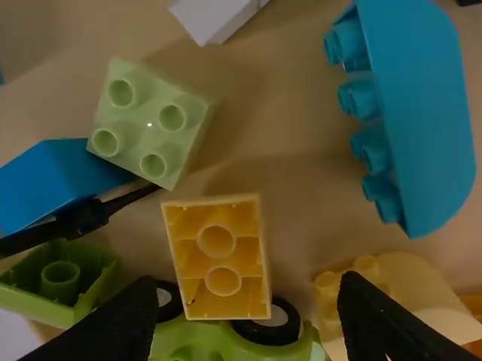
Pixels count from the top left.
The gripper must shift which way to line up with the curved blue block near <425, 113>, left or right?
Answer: Confirmed: right.
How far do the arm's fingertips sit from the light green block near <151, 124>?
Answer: It's 6.0 cm.
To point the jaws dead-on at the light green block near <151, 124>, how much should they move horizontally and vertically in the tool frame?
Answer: It's 3.0 cm left and 5.0 cm up.
